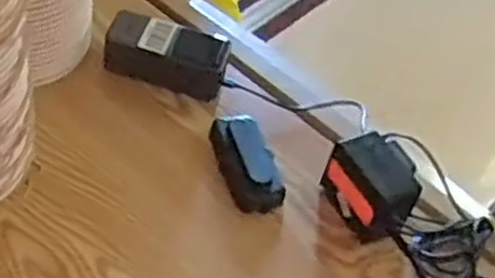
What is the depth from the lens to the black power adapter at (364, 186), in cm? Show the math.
Opposite edges: (336, 142), (400, 226)
Actual size parallel to the image plane: about 10.0 cm
Size in pixels = sqrt((400 - 336)^2 + (226 - 142)^2) = 106 px
Focal length: about 760 px
Distance = focal length * actual size / size in pixels = 760 * 10.0 / 106 = 71.7 cm
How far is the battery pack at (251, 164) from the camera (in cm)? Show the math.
Opposite edges: (228, 116), (266, 213)
Actual size parallel to the image plane: about 10.3 cm
Size in pixels = sqrt((266 - 228)^2 + (213 - 116)^2) = 104 px
Distance = focal length * actual size / size in pixels = 760 * 10.3 / 104 = 75.3 cm
